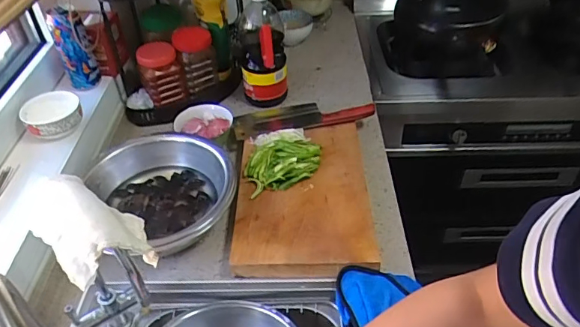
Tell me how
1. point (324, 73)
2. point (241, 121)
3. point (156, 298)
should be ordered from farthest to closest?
1. point (324, 73)
2. point (241, 121)
3. point (156, 298)

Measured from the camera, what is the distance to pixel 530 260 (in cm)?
36.2

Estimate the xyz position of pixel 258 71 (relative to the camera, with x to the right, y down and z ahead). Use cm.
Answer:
(-7.2, -20.9, 104.0)

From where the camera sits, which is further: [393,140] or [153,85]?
[393,140]

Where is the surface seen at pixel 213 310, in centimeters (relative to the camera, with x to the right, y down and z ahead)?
(-12.0, 23.1, 71.7)

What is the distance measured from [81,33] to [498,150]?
1053 mm

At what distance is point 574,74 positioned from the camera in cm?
122.9

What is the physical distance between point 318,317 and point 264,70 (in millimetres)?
555

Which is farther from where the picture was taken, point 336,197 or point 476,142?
point 476,142

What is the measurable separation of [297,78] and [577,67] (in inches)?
29.55

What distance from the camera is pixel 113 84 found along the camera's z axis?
1.003 m

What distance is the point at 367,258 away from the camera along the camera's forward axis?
73.3 centimetres

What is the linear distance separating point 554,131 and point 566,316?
1.012m

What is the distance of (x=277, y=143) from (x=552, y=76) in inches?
31.64

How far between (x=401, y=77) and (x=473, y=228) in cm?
57.6

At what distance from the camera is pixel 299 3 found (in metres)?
1.406

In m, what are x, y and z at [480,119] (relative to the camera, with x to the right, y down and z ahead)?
(0.489, -0.112, 1.172)

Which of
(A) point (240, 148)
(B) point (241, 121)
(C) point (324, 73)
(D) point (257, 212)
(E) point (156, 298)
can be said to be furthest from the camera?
(C) point (324, 73)

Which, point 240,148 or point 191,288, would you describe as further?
point 240,148

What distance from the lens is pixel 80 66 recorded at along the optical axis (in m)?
0.923

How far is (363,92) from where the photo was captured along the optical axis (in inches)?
45.06

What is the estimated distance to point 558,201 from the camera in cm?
38.3

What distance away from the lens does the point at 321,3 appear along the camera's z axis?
141.1cm
